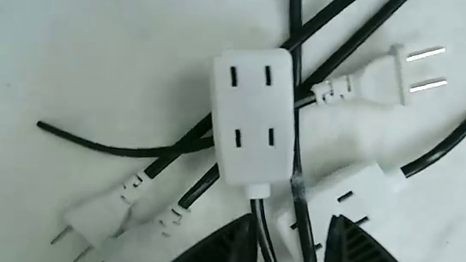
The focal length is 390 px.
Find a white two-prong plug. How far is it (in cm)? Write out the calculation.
Position in the image: (98, 217)
Edges: (92, 198), (116, 234)
Size in pixels = √((116 − 92)² + (234 − 198)²) = 43 px
Real size ≈ 1.9 cm
Depth = focal length × real size ÷ size in pixels = 390 × 1.9 ÷ 43 = 17.2 cm
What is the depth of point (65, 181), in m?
0.182
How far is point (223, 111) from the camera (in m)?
0.140
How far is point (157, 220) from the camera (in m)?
0.173
